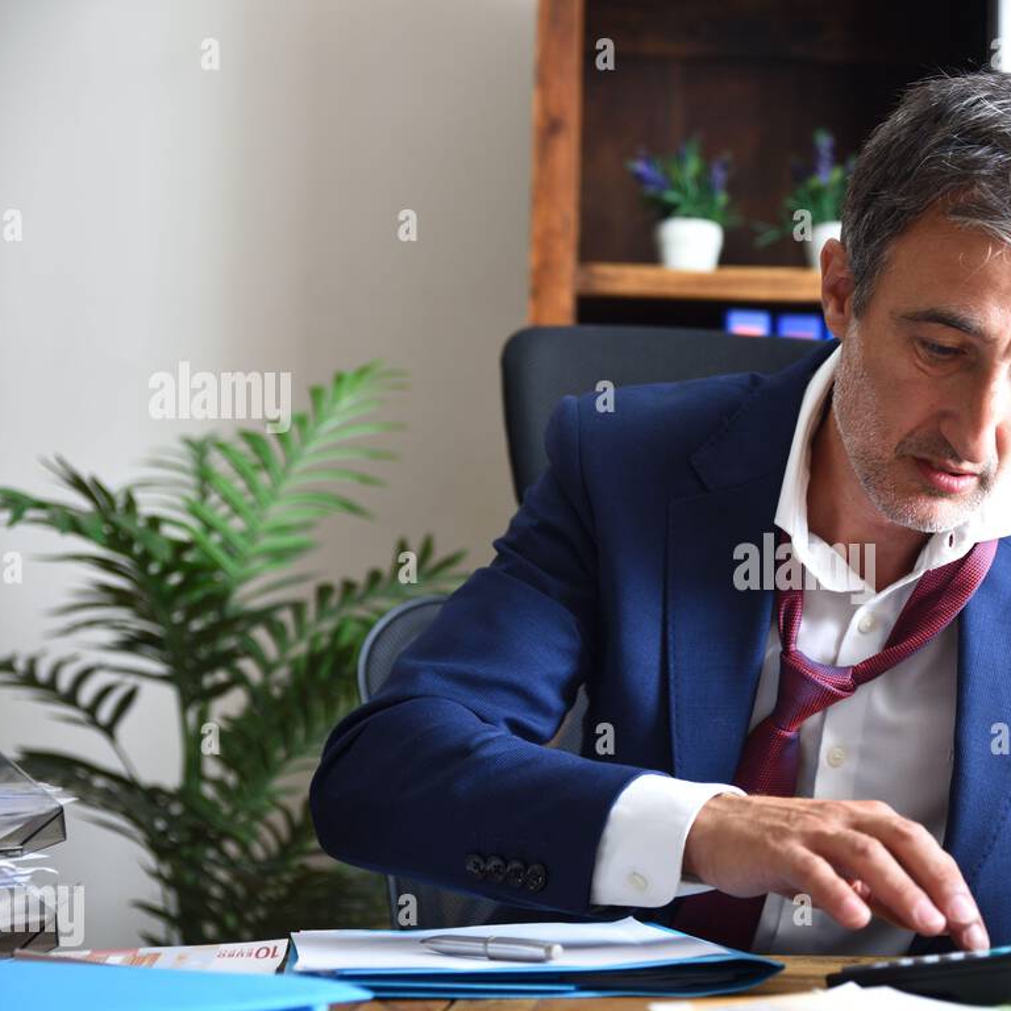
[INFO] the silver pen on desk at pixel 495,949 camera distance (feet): 4.6
